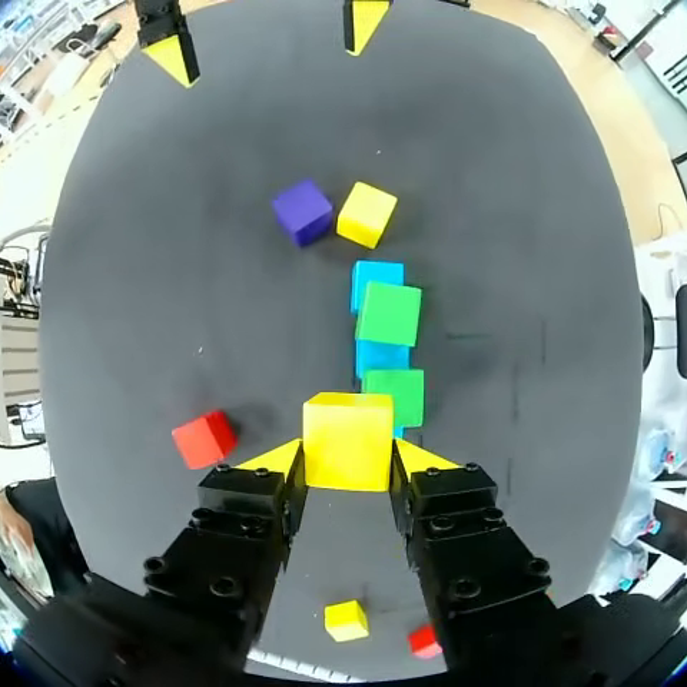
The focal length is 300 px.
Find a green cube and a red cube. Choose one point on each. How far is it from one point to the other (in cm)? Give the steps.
Green cube: pixel (388, 315), depth: about 15.2 cm
Red cube: pixel (203, 440), depth: about 16.7 cm
Offset in the image plane: about 13.8 cm
Depth offset = 16.7 - 15.2 = 1.5 cm
Total distance = sqrt(offset in the image plane^2 + depth offset^2) = sqrt(13.8^2 + 1.5^2) = 13.9 cm
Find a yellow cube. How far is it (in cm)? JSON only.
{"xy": [367, 211], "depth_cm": 18.3}
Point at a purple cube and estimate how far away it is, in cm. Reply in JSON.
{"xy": [302, 208], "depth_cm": 18.1}
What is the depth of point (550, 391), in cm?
22.2
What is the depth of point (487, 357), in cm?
21.7
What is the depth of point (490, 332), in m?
0.22
